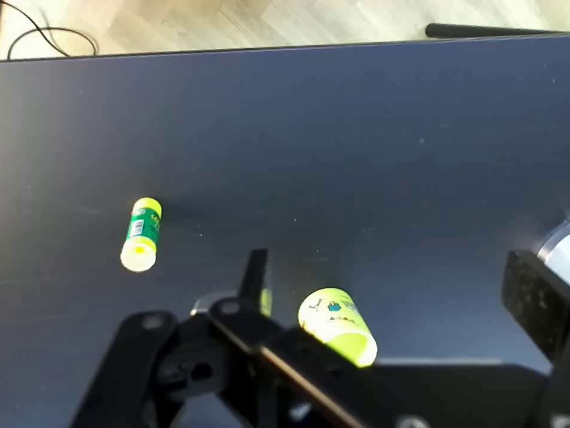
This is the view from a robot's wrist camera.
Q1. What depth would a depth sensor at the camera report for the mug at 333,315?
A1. About 569 mm

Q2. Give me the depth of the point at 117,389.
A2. About 88 mm

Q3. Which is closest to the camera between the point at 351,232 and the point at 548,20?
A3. The point at 351,232

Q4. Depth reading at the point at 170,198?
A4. About 527 mm

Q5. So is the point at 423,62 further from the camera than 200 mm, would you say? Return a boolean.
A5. True

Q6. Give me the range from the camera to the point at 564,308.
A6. About 121 mm

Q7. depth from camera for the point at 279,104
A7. About 503 mm

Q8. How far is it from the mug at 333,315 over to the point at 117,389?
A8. About 501 mm

